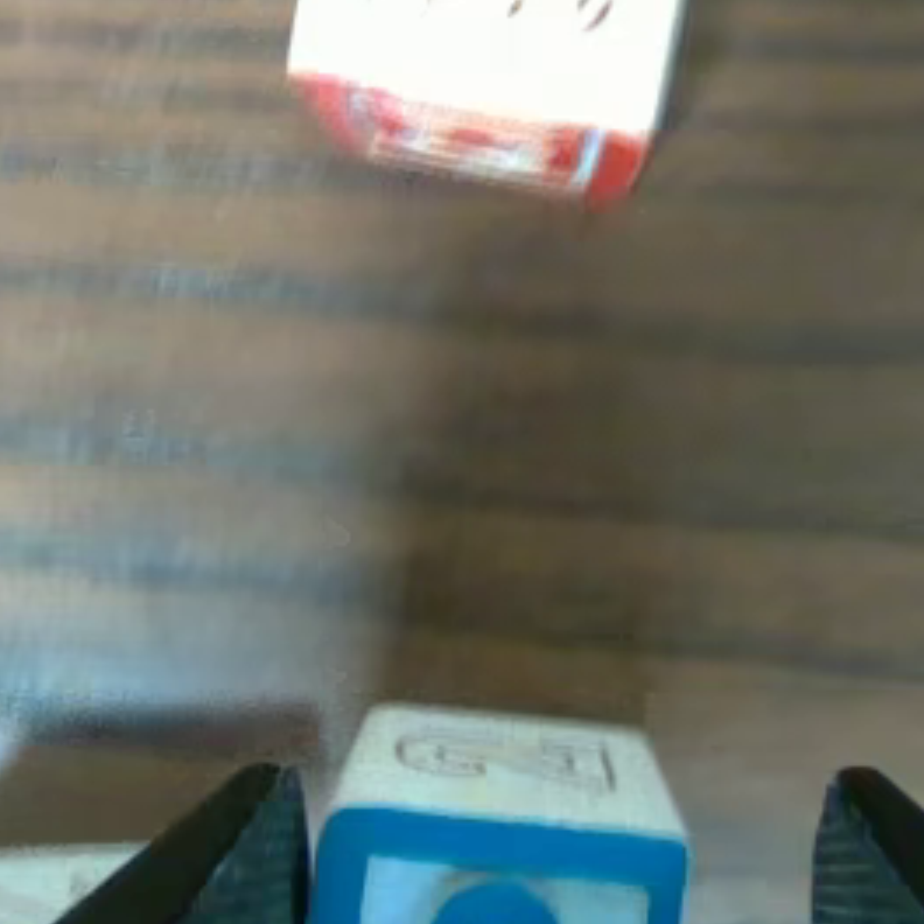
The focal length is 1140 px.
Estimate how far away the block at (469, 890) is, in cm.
8.1
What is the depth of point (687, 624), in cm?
12.1
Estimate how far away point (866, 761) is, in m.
0.122
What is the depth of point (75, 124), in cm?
11.8
